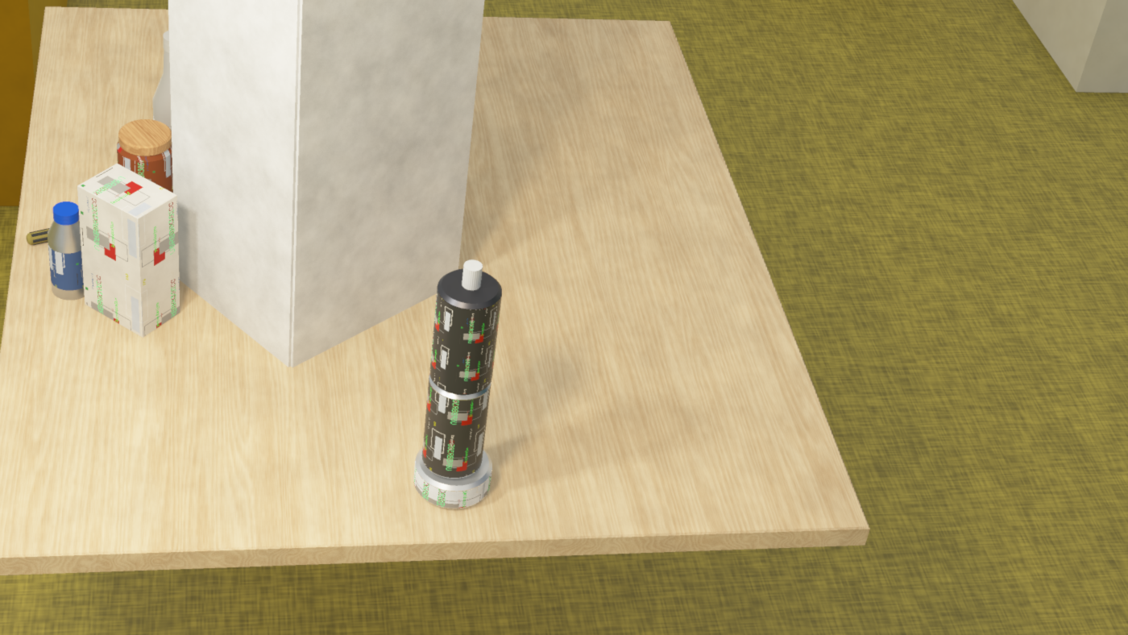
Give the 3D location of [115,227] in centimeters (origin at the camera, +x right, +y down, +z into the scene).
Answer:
(-51.2, -10.3, 205.6)

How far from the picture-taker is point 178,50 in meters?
2.016

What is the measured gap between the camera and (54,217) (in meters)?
2.112

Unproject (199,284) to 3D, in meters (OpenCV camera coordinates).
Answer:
(-0.444, -0.040, 2.194)

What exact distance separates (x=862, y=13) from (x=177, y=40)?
267.3cm

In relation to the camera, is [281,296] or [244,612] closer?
[281,296]

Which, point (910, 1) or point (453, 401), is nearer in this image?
point (453, 401)

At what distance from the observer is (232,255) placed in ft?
6.925

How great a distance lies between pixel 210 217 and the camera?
6.926 feet

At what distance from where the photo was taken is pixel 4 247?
3.292 m

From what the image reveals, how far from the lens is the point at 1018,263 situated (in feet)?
11.893

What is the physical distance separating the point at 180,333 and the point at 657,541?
0.626m

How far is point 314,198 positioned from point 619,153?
26.70 inches

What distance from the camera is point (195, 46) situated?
198.8 centimetres

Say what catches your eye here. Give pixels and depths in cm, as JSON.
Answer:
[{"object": "can", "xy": [465, 334], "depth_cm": 182.2}]

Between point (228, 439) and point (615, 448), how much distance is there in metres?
0.439

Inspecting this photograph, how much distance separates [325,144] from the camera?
77.10 inches

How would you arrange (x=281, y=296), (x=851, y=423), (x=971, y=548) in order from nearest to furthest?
(x=281, y=296) → (x=971, y=548) → (x=851, y=423)
